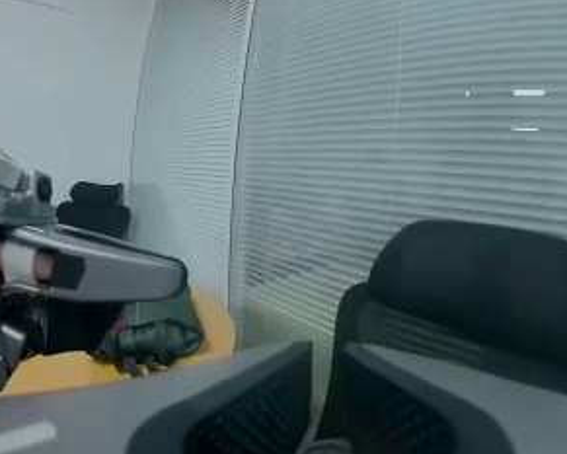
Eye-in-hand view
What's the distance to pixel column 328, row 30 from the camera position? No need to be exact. Depth: 67 centimetres.
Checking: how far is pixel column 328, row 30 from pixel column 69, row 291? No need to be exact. About 79 centimetres apart.
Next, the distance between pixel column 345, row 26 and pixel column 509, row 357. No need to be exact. My estimate is 79 centimetres.
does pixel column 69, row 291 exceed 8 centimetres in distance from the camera yes
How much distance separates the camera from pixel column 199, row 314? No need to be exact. About 92 centimetres.
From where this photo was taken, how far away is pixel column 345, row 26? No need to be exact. Maybe 63 centimetres.
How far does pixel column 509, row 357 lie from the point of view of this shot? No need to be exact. The camera is 35 centimetres from pixel column 509, row 357.
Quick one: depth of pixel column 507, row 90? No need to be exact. I'd say 40 centimetres.
